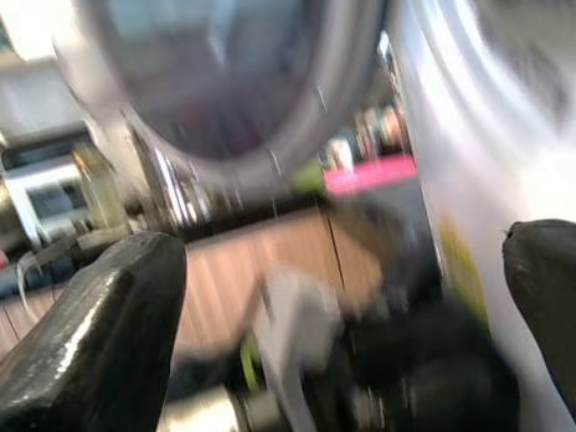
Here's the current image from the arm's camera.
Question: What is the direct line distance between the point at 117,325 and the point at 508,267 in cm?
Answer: 7.5 cm

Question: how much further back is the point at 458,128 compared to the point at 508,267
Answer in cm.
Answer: 22.9 cm

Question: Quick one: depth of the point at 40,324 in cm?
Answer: 6.8 cm

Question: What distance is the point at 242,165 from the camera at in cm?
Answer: 51.2 cm

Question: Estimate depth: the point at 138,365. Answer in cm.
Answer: 7.2 cm

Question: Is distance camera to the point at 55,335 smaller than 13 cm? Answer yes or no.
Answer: Yes

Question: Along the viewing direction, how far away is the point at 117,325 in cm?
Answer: 6.6 cm

